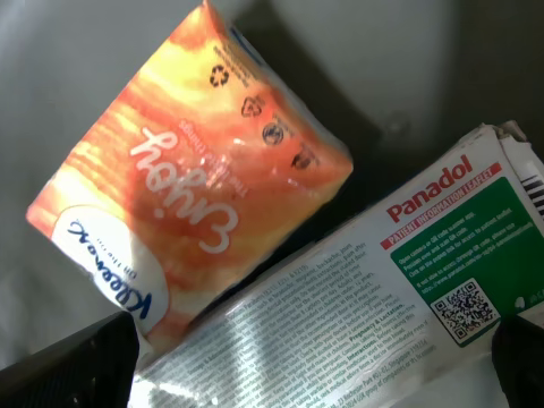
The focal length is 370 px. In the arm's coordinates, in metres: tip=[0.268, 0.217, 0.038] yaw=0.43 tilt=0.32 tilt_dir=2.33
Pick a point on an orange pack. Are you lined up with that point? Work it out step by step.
Orange pack: pixel (205, 164)
Where the gripper would land: (322, 299)
Offset right in the picture: about -0.024 m
Offset up in the picture: about 0.044 m
Picture right, in the arm's axes = (cos(yaw), sin(yaw)) = (cos(0.43), sin(0.43)) = (0.909, 0.417)
Picture up, in the arm's axes = (-sin(yaw), cos(yaw)) = (-0.417, 0.909)
Move = offset right * picture right + offset up * picture up = -0.024 * (0.909, 0.417) + 0.044 * (-0.417, 0.909) = (-0.040, 0.030) m
New position = tip + move = (0.268, 0.217) + (-0.040, 0.030) = (0.228, 0.247) m
Distance to move = sqrt((-0.040)^2 + 0.030^2) = 0.050 m
Lined up (within 0.02 m)? 0.050 >= 0.02, so no
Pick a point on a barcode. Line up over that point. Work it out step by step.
Barcode: pixel (465, 309)
Where the gripper would land: (322, 299)
Offset right in the picture: about 0.038 m
Offset up in the picture: about 0.008 m, ignoring height (the point only appears below the landing spot because of the viewpoint)
Picture right, in the arm's axes = (cos(yaw), sin(yaw)) = (cos(0.43), sin(0.43)) = (0.909, 0.417)
Picture up, in the arm's axes = (-sin(yaw), cos(yaw)) = (-0.417, 0.909)
Move = offset right * picture right + offset up * picture up = 0.038 * (0.909, 0.417) + 0.008 * (-0.417, 0.909) = (0.031, 0.023) m
New position = tip + move = (0.268, 0.217) + (0.031, 0.023) = (0.299, 0.240) m
Distance to move = sqrt(0.031^2 + 0.023^2) = 0.039 m
Lined up to begin with (within 0.02 m)? 0.039 >= 0.02, so no
